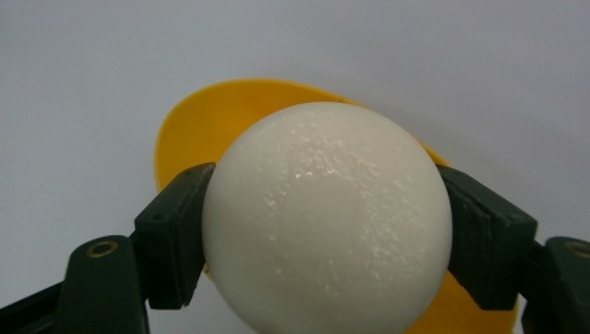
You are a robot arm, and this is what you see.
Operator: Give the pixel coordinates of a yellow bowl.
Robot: [209, 118]
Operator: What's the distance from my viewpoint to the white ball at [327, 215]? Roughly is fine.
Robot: 0.07m
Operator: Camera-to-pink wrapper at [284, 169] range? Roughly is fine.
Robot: I can't find the pink wrapper in this picture.
